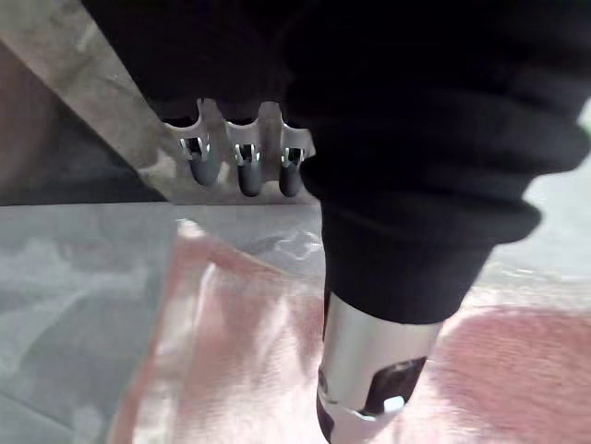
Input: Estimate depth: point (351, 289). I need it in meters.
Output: 0.068 m from the camera.
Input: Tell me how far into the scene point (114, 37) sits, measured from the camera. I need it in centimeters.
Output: The depth is 6.9 cm.
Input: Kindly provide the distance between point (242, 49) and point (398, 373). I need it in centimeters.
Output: About 9.5 cm apart.
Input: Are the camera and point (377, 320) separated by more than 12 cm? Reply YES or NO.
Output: NO
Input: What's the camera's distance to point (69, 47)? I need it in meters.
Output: 0.112 m.
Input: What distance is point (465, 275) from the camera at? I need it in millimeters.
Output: Close to 64 mm.
